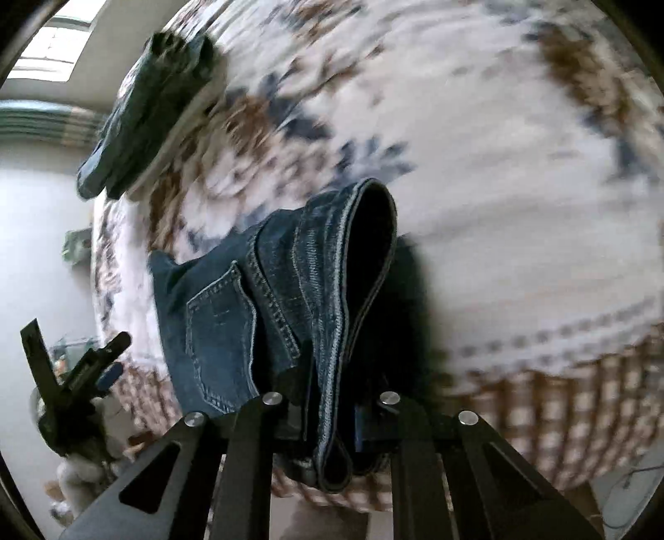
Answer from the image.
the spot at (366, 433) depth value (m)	0.064
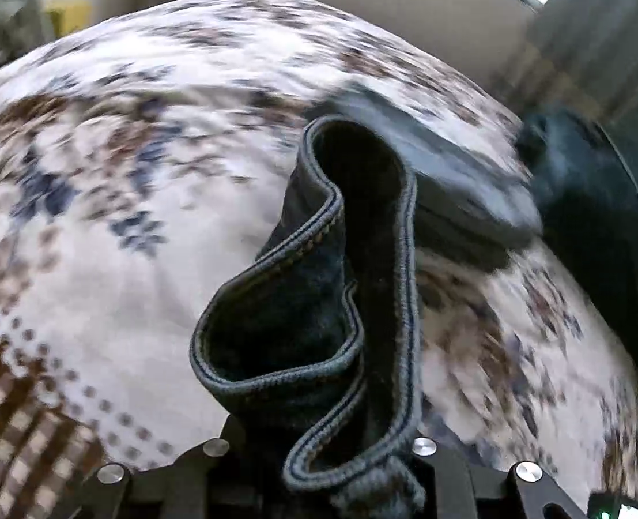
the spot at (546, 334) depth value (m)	0.533
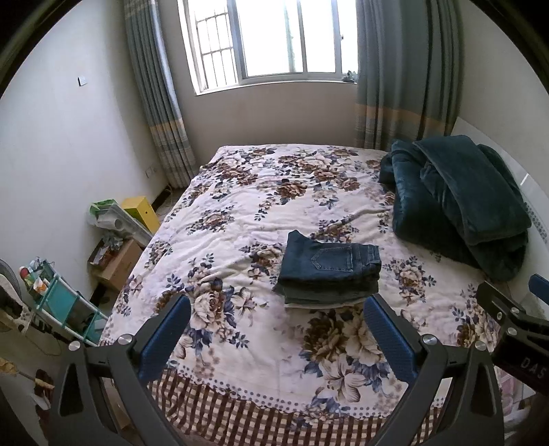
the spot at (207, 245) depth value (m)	0.893
